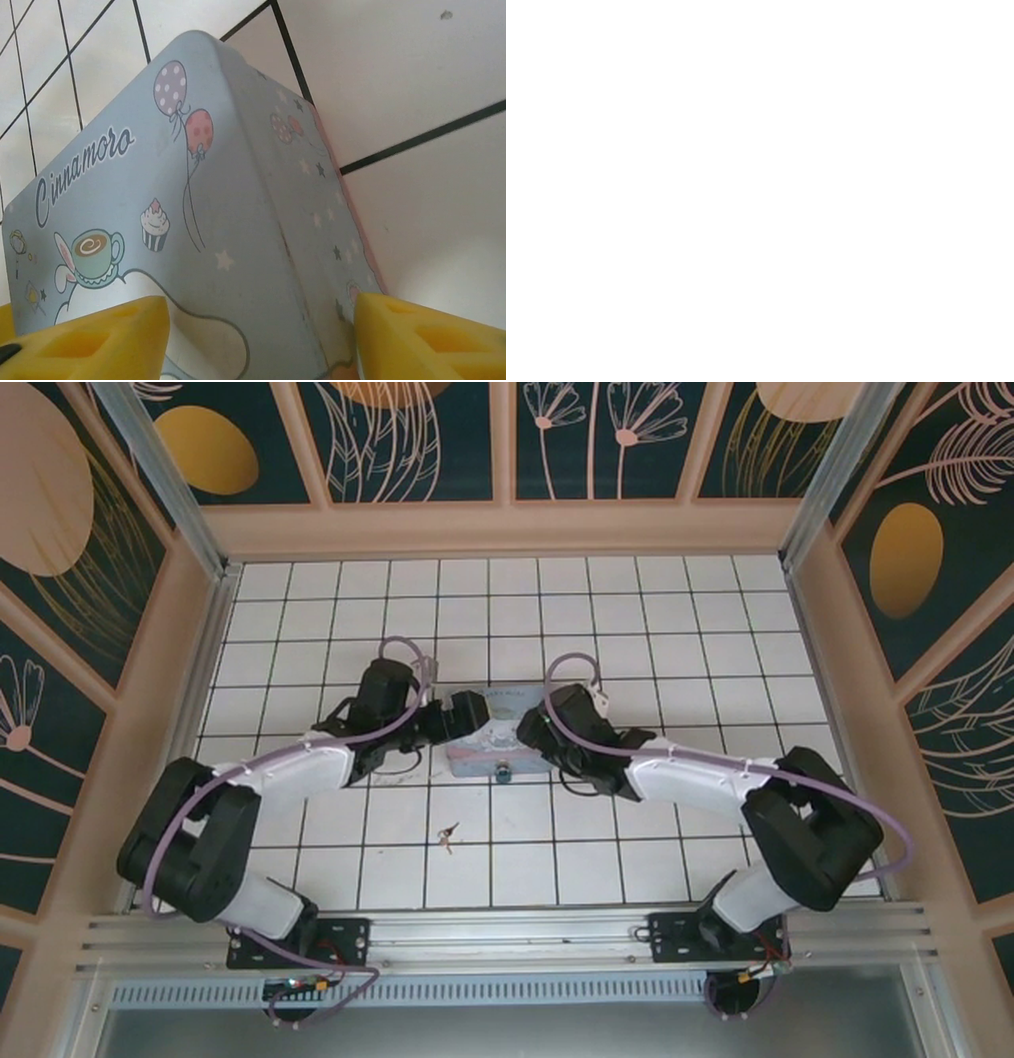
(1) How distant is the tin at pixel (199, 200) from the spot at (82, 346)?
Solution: Approximately 45 mm
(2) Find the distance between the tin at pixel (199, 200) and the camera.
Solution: Approximately 90 mm
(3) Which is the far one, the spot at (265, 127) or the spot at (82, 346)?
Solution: The spot at (265, 127)
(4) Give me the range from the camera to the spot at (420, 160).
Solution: Approximately 126 mm
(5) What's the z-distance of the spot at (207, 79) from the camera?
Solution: Approximately 90 mm
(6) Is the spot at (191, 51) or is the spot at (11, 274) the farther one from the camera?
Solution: The spot at (11, 274)
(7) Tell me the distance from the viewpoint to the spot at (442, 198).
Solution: Approximately 121 mm
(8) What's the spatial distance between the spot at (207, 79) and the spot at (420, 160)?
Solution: Approximately 90 mm
